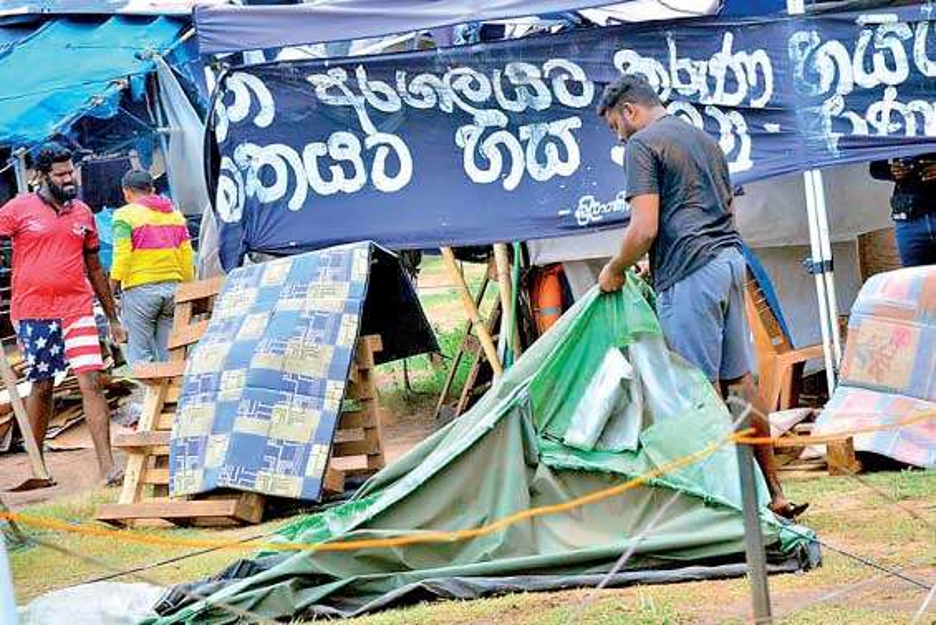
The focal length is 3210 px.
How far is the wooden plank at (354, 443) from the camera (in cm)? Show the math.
Edges: (333, 445), (381, 440)
Physical span: about 27.0 cm
Apparent span = sqrt((381 - 333)^2 + (445 - 440)^2) = 48 px
Depth = focal length * physical span / apparent span = 3210 * 27.0 / 48 = 1805.6 cm
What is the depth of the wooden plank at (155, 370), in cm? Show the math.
Edges: (132, 375), (185, 368)
Physical span: about 30.8 cm
Apparent span = sqrt((185 - 132)^2 + (375 - 368)^2) = 53 px
Depth = focal length * physical span / apparent span = 3210 * 30.8 / 53 = 1865.4 cm
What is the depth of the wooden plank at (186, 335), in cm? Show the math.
Edges: (169, 348), (209, 320)
Physical span: about 28.6 cm
Apparent span = sqrt((209 - 169)^2 + (348 - 320)^2) = 49 px
Depth = focal length * physical span / apparent span = 3210 * 28.6 / 49 = 1873.6 cm
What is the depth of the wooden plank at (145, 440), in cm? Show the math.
Edges: (113, 440), (170, 436)
Physical span: about 31.7 cm
Apparent span = sqrt((170 - 113)^2 + (440 - 436)^2) = 57 px
Depth = focal length * physical span / apparent span = 3210 * 31.7 / 57 = 1785.2 cm
